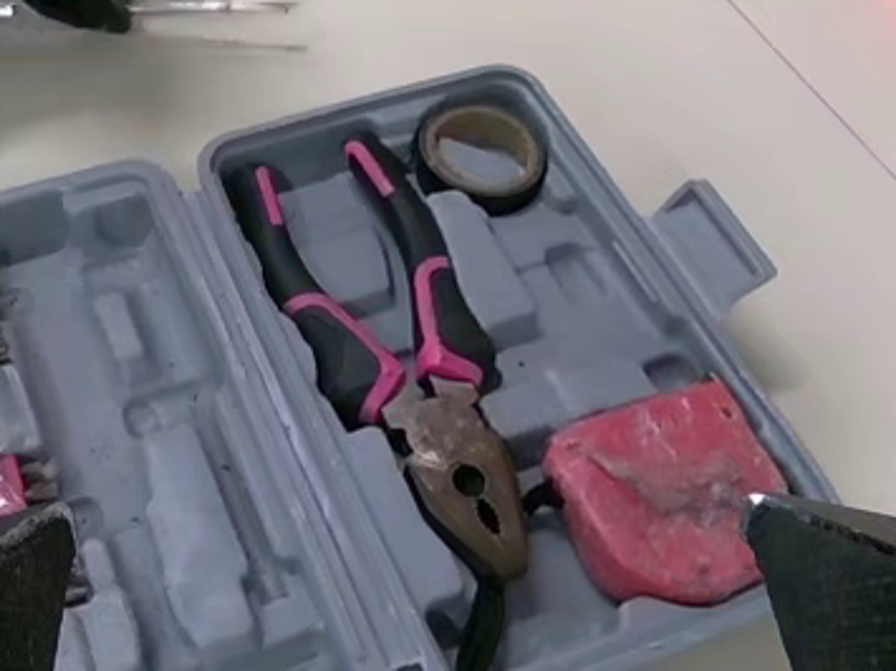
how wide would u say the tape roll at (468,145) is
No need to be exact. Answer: approx. 4 cm
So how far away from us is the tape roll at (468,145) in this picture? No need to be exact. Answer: approx. 33 cm
